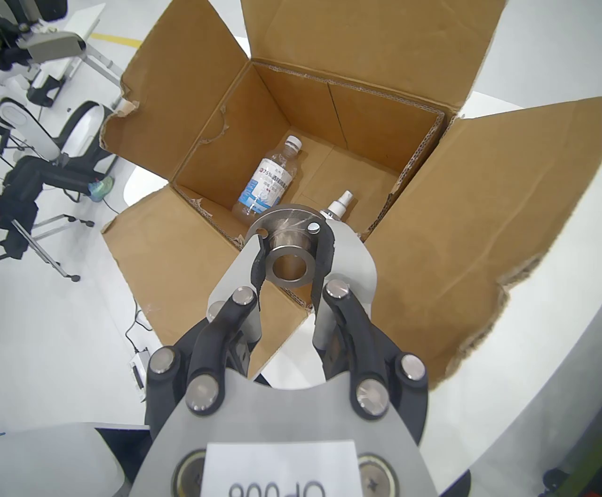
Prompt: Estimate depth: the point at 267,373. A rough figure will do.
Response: Roughly 39 cm.

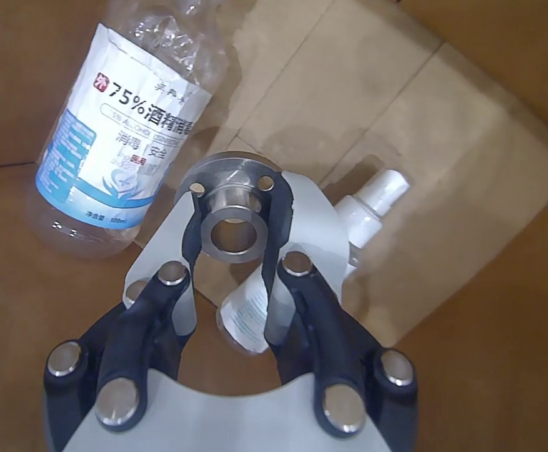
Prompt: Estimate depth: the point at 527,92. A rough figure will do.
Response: Roughly 15 cm.

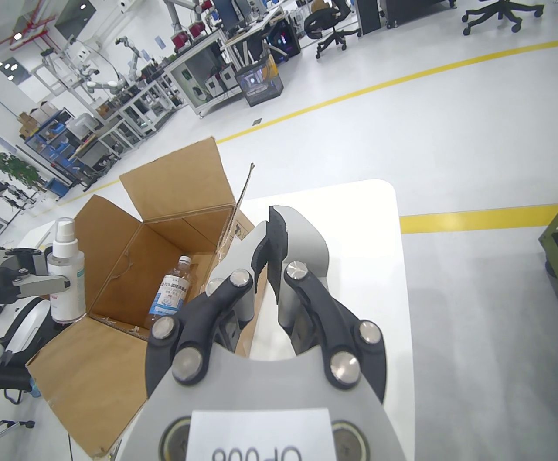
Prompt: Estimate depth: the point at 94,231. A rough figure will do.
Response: Roughly 44 cm.

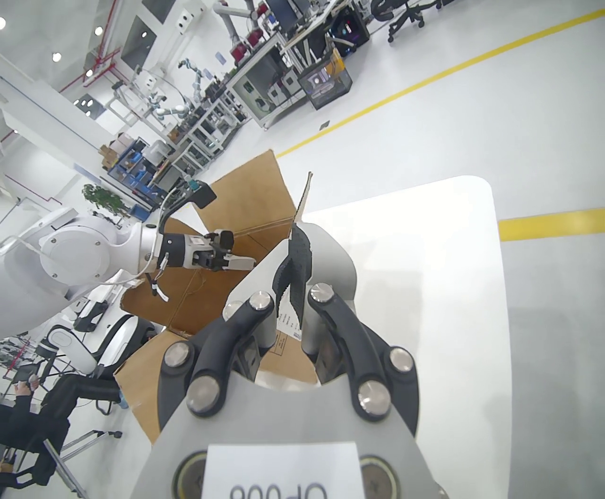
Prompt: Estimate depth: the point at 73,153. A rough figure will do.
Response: Roughly 396 cm.

